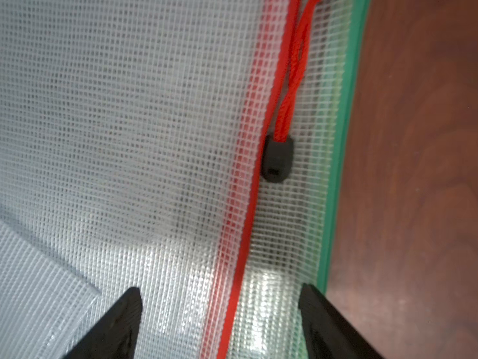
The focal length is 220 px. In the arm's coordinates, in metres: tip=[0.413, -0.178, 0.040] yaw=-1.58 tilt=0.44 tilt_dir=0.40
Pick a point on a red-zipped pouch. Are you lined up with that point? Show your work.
Red-zipped pouch: at (118, 103)
Where the gripper would land: (232, 265)
Offset right in the image ≈ -0.063 m
Offset up in the image ≈ 0.081 m
Image right, in the arm's axes = (cos(yaw), sin(yaw)) = (cos(-1.58), sin(-1.58)) = (-0.009, -1.000)
Image up, in the arm's axes = (-sin(yaw), cos(yaw)) = (1.000, -0.009)
Move = offset right · image right + offset up · image up = -0.063 · (-0.009, -1.000) + 0.081 · (1.000, -0.009) = (0.082, 0.062) m
Goal = tip + move = (0.413, -0.178) + (0.082, 0.062) = (0.495, -0.116) m
Length of the move = √(0.082² + 0.062²) = 0.103 m
Lined up (within 0.02 m)? 0.103 ≥ 0.02, so no
